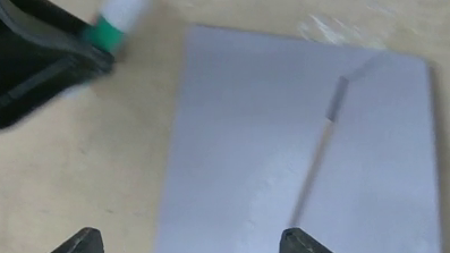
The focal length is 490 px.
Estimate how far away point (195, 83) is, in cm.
28.1
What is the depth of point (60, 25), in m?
0.262
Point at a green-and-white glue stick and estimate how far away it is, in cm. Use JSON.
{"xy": [125, 6], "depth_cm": 27.4}
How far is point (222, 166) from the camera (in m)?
0.276
